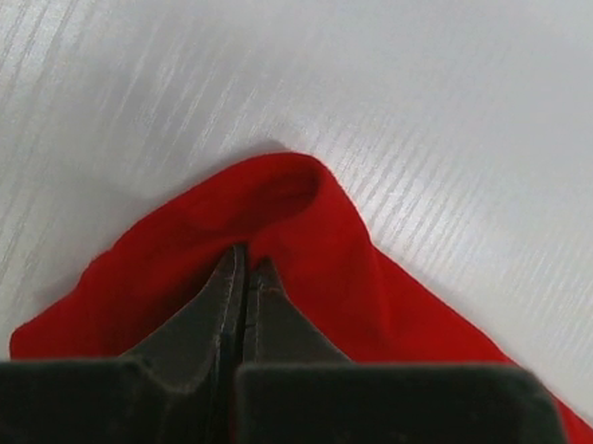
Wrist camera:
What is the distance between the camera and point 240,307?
10.8 cm
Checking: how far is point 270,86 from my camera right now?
14.3 cm
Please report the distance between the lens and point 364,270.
15.7 cm
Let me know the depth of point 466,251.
17.5 cm
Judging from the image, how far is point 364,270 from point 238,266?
4.2 cm
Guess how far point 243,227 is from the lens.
14.7 cm
